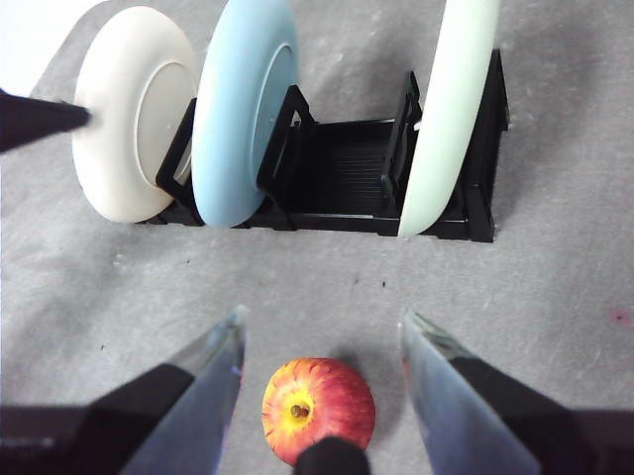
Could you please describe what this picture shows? A gripper is positioned over a grey surface with a red and yellow apple near its fingers, while a black rack behind it holds white, blue and pale green plates.
dist the spot at pixel (22,24) to the spot at pixel (467,20)? Use a full sentence. The actual distance between the spot at pixel (22,24) and the spot at pixel (467,20) is close to 38.4in.
Estimate depth: the spot at pixel (467,20). Use a full sentence. The spot at pixel (467,20) appears at a camera distance of 8.0in.
What is the distance between the apple near (318,406) and the spot at pixel (385,389), measured point to point? Use a full sentence. Measured in 3D, the distance from the apple near (318,406) to the spot at pixel (385,389) is 2.8in.
Looking at this photo, what's the depth of the apple near (318,406)? Use a full sentence. In this image, the depth of the apple near (318,406) is roughly 10.7in.
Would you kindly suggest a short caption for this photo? Apple and plate rack below a gripper
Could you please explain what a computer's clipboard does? It temporarily holds copied or cut content so that it can be pasted elsewhere.
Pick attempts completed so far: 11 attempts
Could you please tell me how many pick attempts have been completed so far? 11 attempts
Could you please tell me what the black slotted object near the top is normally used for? Holding dishes upright
